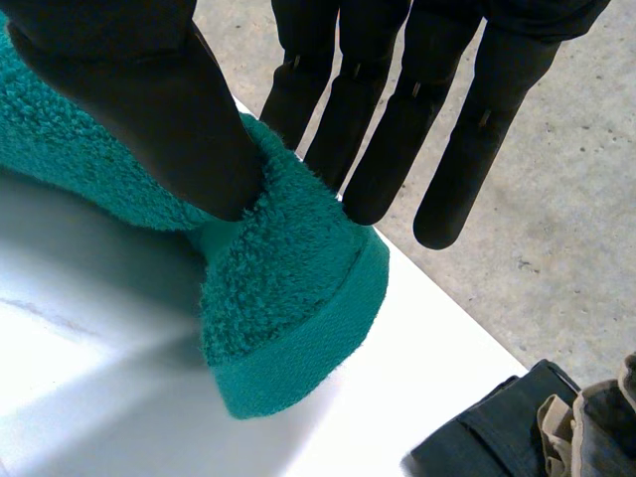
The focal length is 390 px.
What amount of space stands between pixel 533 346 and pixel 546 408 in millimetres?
316

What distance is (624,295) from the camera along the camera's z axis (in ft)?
1.603

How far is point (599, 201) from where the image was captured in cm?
48.9

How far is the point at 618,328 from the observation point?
0.498 meters

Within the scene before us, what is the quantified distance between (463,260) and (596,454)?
0.381 meters

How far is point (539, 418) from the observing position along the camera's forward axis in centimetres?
26.3

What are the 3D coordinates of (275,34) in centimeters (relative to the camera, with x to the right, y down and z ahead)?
(-6.7, -34.9, 67.6)

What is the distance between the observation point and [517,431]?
0.245 m

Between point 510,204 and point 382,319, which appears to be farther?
point 510,204

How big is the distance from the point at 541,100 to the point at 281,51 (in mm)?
416

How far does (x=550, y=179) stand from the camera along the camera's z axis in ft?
1.683

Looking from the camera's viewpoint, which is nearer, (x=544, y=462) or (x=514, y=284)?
(x=544, y=462)

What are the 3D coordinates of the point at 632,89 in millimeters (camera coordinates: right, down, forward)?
(379, -173, 462)

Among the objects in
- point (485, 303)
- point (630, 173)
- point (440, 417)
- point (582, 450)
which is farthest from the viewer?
point (485, 303)

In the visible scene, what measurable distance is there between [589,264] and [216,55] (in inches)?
27.42

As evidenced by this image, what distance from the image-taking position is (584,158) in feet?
1.615

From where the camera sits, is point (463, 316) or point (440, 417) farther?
point (463, 316)

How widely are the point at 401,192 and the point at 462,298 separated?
184mm

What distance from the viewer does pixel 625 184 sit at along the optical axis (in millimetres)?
474

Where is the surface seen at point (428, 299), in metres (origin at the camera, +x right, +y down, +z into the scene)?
(0.149, 0.084, 0.510)

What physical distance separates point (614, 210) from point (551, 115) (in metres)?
0.142

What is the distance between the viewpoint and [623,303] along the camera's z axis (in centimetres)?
49.1

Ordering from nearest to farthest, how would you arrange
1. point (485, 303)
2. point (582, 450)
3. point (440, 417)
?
point (582, 450) < point (440, 417) < point (485, 303)
